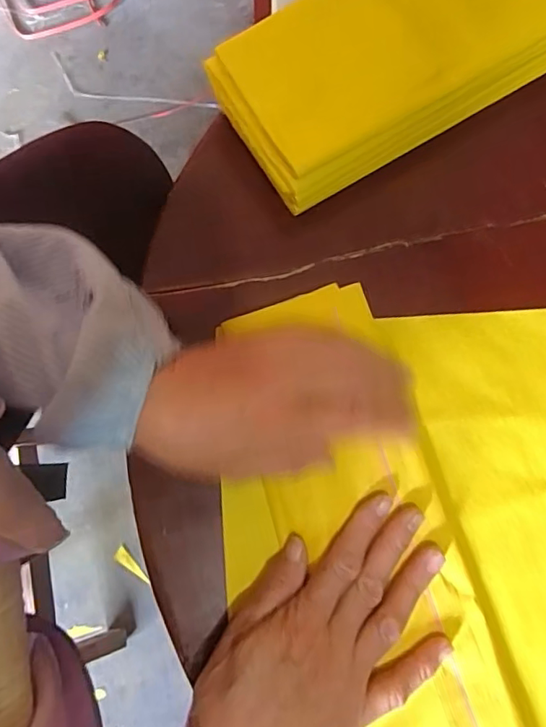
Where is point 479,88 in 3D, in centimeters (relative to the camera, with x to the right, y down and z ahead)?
(14.8, -20.1, 35.9)

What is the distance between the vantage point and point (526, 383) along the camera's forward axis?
1.259 feet

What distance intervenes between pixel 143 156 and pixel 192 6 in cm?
77.2

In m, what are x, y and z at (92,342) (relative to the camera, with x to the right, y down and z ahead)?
(-0.094, -0.014, 0.267)

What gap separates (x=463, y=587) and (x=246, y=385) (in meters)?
0.201

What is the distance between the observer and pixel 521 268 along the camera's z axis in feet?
1.288

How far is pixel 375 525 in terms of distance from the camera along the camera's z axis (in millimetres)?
359

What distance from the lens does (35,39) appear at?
3.069 feet

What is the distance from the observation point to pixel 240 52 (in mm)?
322

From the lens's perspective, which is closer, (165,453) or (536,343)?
(165,453)

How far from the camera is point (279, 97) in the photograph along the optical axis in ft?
1.077

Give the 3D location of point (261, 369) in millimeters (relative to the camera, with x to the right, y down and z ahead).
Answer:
(-7, 0, 301)

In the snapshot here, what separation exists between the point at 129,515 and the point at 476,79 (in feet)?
2.521

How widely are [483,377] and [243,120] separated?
9.66 inches

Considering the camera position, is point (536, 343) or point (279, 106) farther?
point (536, 343)

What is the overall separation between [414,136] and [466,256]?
0.099m

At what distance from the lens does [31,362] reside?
276 millimetres

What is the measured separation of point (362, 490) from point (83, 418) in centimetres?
18.9

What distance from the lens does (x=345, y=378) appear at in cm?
29.8

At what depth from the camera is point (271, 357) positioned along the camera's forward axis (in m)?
0.306

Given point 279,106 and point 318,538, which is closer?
point 279,106
